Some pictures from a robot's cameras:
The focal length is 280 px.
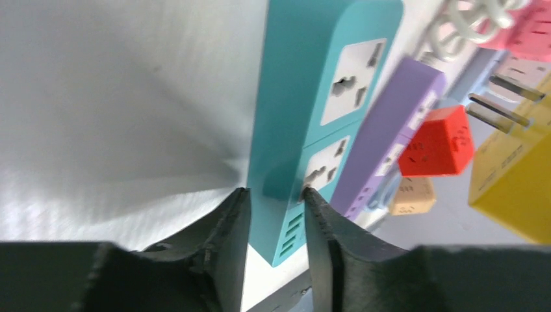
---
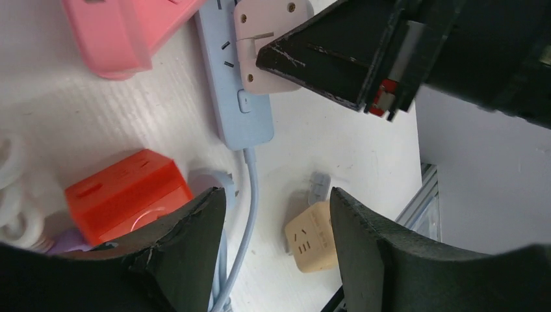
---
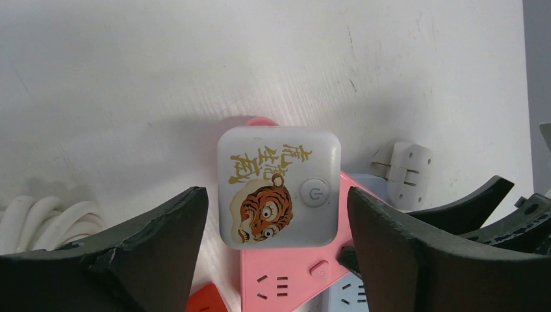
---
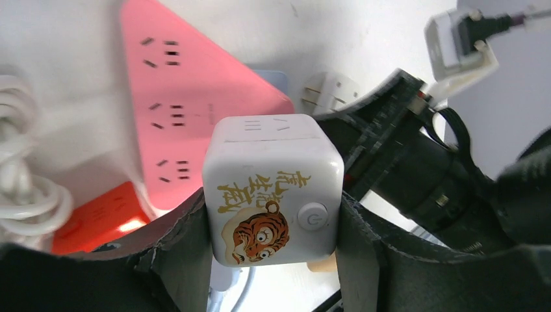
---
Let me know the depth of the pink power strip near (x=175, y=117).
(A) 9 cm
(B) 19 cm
B
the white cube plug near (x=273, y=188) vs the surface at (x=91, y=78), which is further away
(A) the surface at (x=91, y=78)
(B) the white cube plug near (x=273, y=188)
A
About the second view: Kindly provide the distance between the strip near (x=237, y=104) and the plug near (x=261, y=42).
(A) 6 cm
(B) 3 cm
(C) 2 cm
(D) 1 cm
A
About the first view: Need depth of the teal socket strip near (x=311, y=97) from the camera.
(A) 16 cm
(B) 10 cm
B
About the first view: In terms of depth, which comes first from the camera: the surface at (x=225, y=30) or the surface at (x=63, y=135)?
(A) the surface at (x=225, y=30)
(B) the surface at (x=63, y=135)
B
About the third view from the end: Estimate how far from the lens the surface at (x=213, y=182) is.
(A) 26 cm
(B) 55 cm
A
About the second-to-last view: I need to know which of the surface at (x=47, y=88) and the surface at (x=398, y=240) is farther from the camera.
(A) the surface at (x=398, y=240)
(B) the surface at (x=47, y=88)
B
